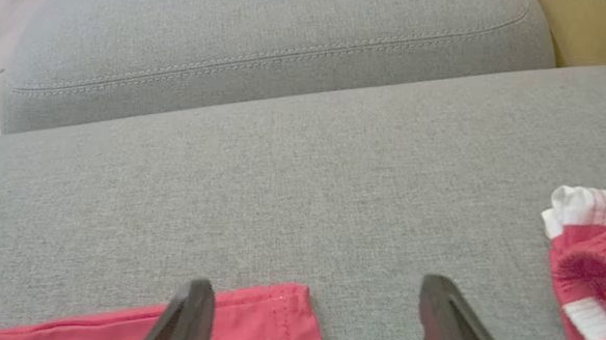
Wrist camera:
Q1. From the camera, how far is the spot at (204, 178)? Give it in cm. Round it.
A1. 27

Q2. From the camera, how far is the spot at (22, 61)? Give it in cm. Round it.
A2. 51

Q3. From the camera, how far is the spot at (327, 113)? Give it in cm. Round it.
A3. 33

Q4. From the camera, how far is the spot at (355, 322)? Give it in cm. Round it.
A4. 19

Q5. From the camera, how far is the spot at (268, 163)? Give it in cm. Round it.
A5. 28

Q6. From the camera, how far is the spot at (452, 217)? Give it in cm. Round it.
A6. 23

